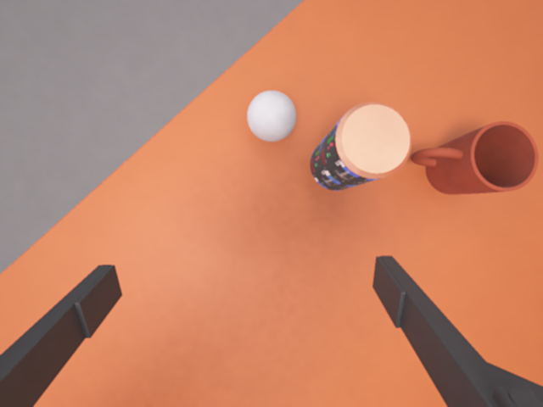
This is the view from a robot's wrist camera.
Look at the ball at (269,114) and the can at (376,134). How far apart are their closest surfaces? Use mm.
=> 35mm
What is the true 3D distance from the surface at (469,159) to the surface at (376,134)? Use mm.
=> 124mm
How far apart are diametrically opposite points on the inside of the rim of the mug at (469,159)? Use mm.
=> 64mm
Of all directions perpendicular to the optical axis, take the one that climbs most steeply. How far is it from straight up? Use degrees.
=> 86°
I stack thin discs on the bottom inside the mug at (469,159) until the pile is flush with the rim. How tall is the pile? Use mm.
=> 76mm
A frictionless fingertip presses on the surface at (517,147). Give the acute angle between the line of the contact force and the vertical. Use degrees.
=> 89°
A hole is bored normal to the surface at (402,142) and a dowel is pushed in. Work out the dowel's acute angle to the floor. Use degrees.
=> 90°
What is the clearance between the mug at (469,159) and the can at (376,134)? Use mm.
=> 45mm
